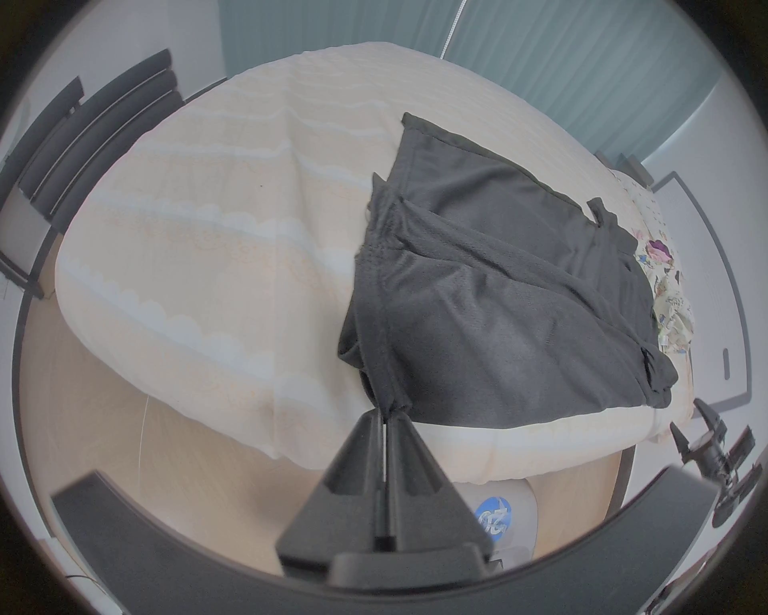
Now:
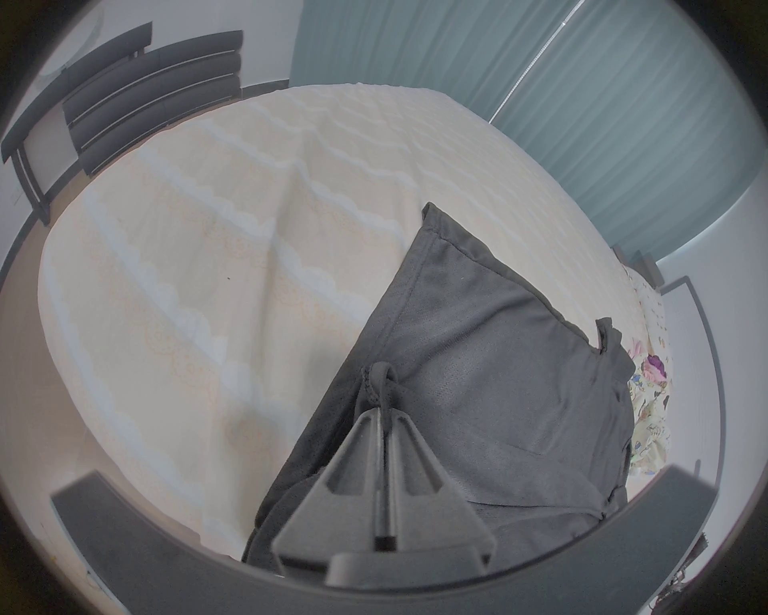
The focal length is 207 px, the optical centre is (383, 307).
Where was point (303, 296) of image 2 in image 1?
[328, 182]
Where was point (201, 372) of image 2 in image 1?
[255, 249]
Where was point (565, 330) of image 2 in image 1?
[555, 199]
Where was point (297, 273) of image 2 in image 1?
[317, 170]
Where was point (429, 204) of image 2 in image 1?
[405, 114]
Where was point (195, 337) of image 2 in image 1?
[244, 227]
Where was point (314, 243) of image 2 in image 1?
[323, 152]
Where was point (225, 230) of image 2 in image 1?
[245, 161]
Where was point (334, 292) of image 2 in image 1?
[351, 176]
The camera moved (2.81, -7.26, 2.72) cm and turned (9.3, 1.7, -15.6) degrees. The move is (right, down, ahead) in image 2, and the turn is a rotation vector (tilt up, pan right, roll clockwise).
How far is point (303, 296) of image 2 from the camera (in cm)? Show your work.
Match in image 1: (328, 182)
Lens distortion: too large to triangulate
Estimated depth ≈ 12.5 cm
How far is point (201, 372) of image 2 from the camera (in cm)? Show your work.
Match in image 1: (255, 249)
Lens distortion: too large to triangulate
Estimated depth ≈ 8.7 cm
